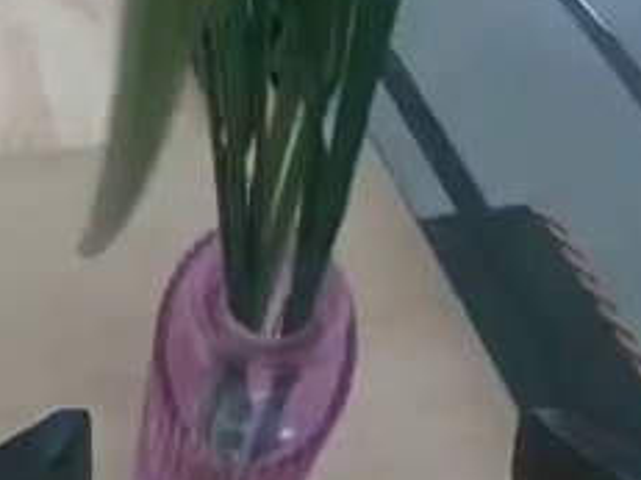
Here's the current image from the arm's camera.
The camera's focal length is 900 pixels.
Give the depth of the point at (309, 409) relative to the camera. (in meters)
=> Maybe 0.188 meters.
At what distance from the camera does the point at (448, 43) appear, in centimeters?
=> 215.4 centimeters from the camera.
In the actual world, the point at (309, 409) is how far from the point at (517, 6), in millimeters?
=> Roughly 2246 millimeters in a straight line.
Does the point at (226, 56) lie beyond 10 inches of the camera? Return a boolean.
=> false
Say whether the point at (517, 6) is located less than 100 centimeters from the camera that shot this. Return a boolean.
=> false
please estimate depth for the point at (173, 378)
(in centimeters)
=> 18.7 centimeters, roughly.
